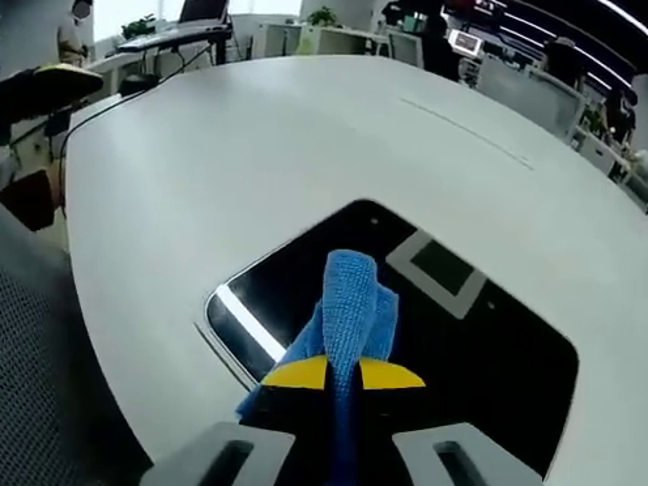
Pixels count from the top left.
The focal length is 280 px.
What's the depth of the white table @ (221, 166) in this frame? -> About 24.2 centimetres.
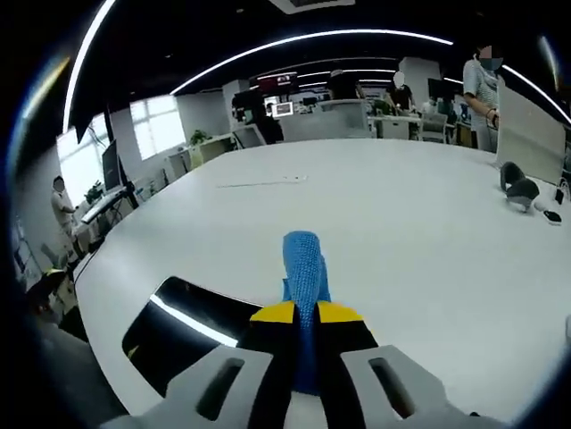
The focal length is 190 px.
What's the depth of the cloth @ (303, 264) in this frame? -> About 11.2 centimetres.
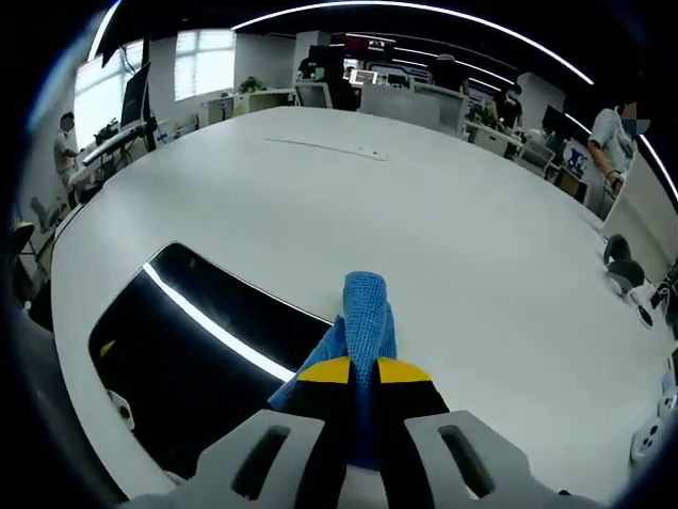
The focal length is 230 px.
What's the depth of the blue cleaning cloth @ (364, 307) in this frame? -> About 10.9 centimetres.
